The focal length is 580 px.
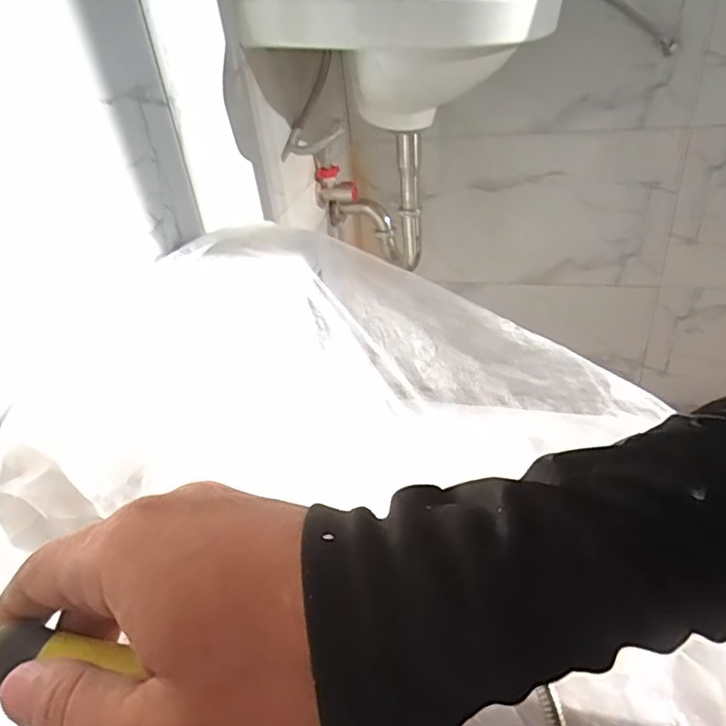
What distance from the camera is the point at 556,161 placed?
105.2 centimetres

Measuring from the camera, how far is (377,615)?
0.129 metres

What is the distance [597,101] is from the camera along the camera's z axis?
984 mm

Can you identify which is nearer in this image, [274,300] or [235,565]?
[235,565]

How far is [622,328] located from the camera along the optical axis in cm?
119.4

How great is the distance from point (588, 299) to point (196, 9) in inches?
35.06

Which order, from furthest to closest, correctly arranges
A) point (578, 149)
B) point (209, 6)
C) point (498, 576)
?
1. point (578, 149)
2. point (209, 6)
3. point (498, 576)

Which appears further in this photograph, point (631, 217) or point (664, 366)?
point (664, 366)

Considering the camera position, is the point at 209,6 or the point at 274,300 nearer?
the point at 274,300

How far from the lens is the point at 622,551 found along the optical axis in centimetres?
14.5

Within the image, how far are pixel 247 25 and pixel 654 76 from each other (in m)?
0.649

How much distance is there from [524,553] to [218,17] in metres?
0.676

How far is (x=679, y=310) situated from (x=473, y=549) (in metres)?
1.177

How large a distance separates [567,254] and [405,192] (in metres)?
0.413

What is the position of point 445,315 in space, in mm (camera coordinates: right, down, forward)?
(86, -50, 604)

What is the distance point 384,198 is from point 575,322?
478 mm

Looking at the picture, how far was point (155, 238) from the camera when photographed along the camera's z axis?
53.9 centimetres

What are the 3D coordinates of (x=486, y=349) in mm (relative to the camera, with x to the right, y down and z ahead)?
(129, -14, 601)

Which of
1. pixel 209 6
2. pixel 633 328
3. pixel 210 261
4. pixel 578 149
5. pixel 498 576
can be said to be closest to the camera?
pixel 498 576

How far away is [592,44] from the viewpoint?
3.000 feet

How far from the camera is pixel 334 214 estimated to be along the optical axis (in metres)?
1.035

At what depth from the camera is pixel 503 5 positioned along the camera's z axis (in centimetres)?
64.6

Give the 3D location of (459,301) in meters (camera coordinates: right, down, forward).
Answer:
(0.101, -0.064, 0.605)
